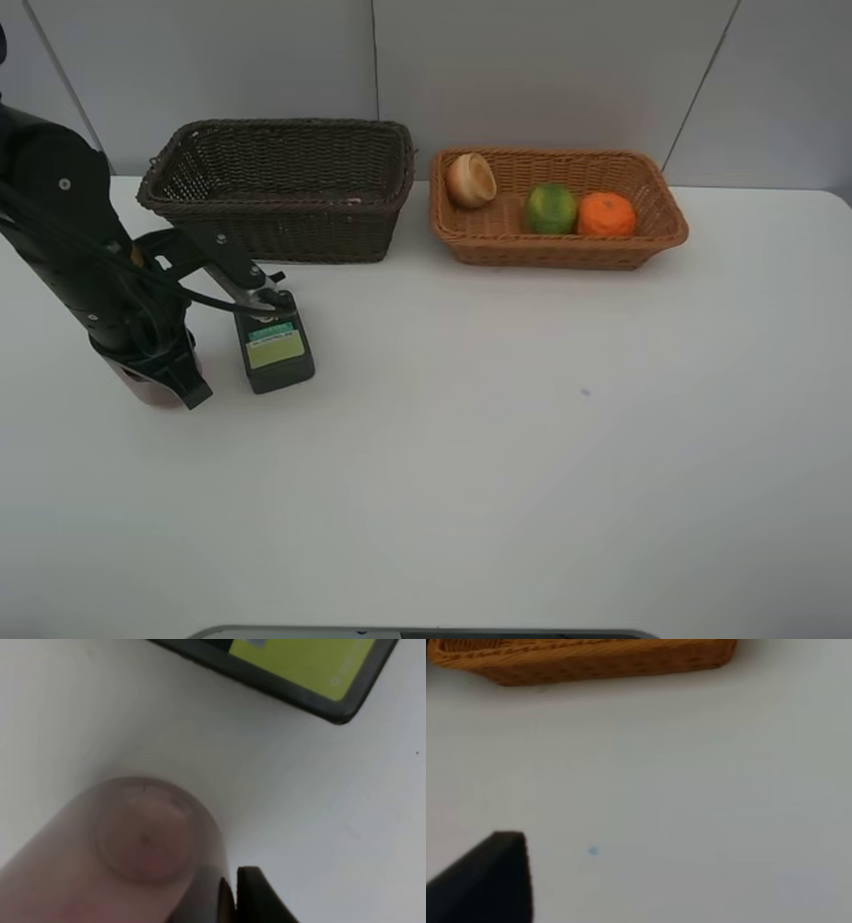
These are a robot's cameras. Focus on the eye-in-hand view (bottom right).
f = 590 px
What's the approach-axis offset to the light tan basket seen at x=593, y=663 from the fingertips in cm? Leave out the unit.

41.0

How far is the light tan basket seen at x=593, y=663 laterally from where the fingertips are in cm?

left: 10.8

